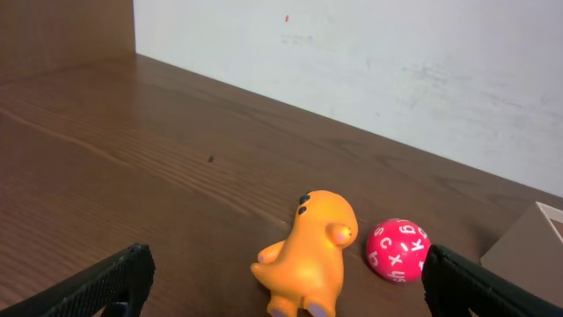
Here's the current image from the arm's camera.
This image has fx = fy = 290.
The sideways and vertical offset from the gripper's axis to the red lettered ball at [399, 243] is 115 millimetres to the right and 127 millimetres down.
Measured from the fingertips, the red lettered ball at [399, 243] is 225 millimetres away.
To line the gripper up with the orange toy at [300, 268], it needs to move 13 millimetres to the right.
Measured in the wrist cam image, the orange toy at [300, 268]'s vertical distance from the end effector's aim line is 101 millimetres down.
